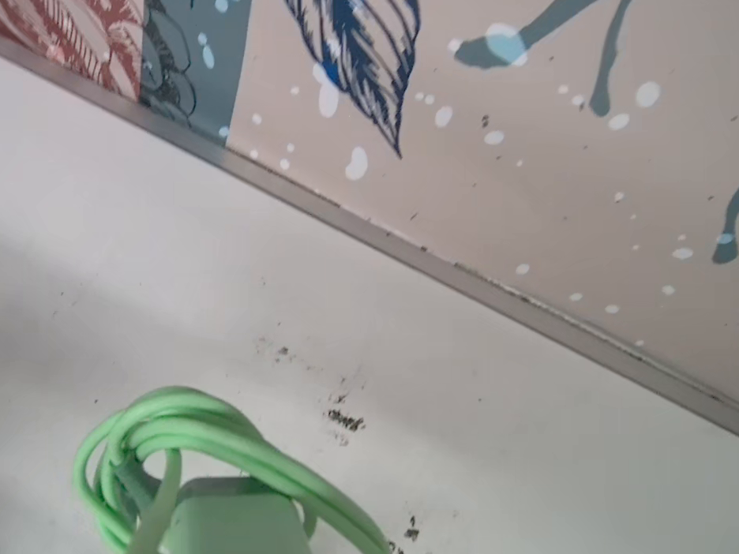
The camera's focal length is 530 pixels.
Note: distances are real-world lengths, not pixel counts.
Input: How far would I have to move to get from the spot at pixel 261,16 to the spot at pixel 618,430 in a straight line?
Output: 15.6 in
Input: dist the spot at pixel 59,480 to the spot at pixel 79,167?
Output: 9.0 in
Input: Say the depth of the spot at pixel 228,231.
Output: 16.2 in
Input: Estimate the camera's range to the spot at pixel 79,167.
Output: 15.3 in
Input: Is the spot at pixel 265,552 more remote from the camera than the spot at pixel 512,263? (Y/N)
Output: N
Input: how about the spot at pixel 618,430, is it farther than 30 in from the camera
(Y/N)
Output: N
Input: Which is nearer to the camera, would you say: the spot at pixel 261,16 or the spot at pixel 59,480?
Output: the spot at pixel 59,480
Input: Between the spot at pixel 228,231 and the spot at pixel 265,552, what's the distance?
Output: 13.8 in
